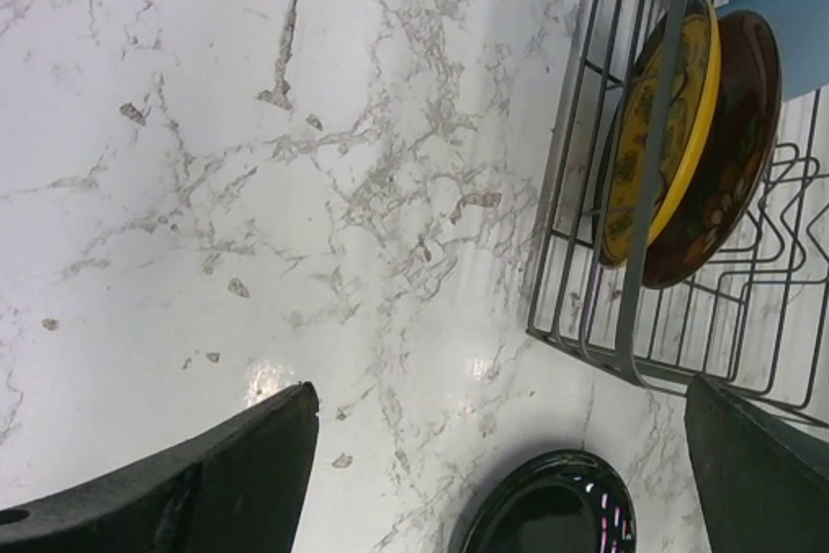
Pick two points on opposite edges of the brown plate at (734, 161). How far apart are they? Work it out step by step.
Actual span ≈ 13.3 cm
Edge pixels: (686, 277), (766, 21)
Apparent span = √((766 − 686)² + (277 − 21)²) = 268 px
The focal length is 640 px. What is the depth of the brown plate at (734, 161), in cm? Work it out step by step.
Distance = focal length × actual span ÷ apparent span = 640 × 13.3 ÷ 268 = 31.8 cm
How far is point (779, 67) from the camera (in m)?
0.310
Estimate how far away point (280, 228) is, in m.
0.310
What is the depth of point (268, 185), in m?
0.305
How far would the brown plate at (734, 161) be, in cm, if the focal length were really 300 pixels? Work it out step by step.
Distance = focal length × actual span ÷ apparent span = 300 × 13.3 ÷ 268 = 14.9 cm
